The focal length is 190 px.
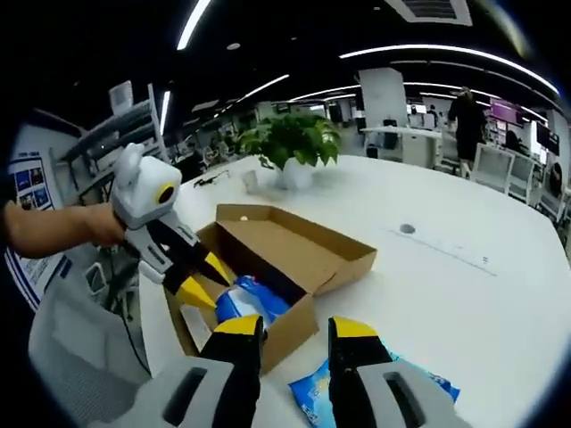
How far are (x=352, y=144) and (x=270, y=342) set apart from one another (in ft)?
16.422

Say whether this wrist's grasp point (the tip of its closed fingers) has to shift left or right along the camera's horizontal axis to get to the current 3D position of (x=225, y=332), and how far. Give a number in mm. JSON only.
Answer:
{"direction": "left", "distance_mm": 44}

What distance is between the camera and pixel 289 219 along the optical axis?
437mm

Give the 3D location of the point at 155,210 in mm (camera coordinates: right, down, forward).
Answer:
(-149, -20, 163)

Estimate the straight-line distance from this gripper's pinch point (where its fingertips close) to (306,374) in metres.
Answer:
0.139

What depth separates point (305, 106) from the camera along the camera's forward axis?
17.215 feet

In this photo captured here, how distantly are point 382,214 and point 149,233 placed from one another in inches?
19.57

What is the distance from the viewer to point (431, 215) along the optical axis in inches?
16.32

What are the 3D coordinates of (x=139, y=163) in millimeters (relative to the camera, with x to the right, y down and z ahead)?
(-154, -66, 133)

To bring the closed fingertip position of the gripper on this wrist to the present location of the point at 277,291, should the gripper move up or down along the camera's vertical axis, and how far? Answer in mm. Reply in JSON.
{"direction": "down", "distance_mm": 30}

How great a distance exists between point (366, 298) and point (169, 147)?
6462mm

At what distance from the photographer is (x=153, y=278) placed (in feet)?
0.490

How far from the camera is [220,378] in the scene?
4.4 cm

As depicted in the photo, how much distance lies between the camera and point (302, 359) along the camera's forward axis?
20.5cm

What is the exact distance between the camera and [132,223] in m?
0.140

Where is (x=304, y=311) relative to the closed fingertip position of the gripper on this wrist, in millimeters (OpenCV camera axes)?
(0, 36, 68)

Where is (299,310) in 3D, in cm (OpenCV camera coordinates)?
(0.6, 8.6, 18.7)

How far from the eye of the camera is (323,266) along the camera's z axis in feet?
0.940

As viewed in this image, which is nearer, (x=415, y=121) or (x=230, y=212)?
(x=230, y=212)

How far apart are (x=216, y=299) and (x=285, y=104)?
258.99 inches

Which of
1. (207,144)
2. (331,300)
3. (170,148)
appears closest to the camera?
(331,300)

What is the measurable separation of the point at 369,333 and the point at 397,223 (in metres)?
0.407

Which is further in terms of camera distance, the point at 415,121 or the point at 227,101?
the point at 227,101

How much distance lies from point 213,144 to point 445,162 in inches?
245.74

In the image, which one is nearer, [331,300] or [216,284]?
[331,300]

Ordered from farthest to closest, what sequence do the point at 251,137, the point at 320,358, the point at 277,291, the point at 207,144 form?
the point at 207,144 > the point at 251,137 > the point at 277,291 > the point at 320,358

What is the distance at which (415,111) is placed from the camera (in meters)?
3.945
